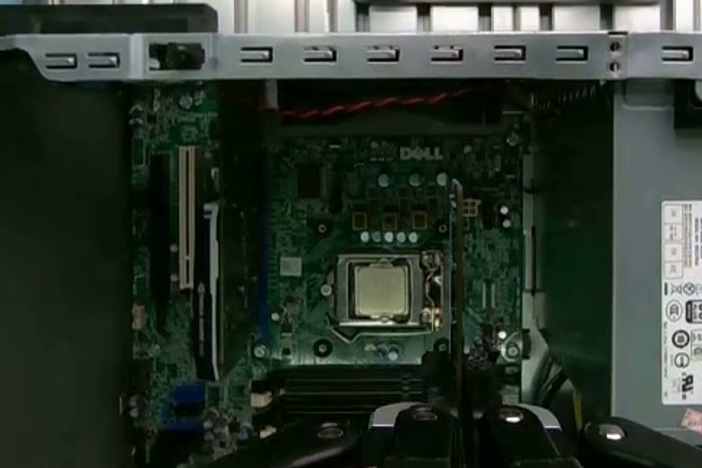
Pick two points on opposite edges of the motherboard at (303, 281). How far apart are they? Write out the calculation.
Real size ~ 24.2 cm
Endpoints: (133, 279), (521, 285)
Size in pixels = sqrt((521 - 133)**2 + (285 - 279)**2) = 388 px
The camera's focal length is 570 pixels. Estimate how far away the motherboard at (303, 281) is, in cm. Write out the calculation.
Depth = focal length * real size / size in pixels = 570 * 24.2 / 388 = 35.6 cm
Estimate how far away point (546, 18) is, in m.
0.372
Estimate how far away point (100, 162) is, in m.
0.321
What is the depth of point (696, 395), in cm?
21.6
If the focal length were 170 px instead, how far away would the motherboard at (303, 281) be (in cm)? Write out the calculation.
Depth = focal length * real size / size in pixels = 170 * 24.2 / 388 = 10.6 cm
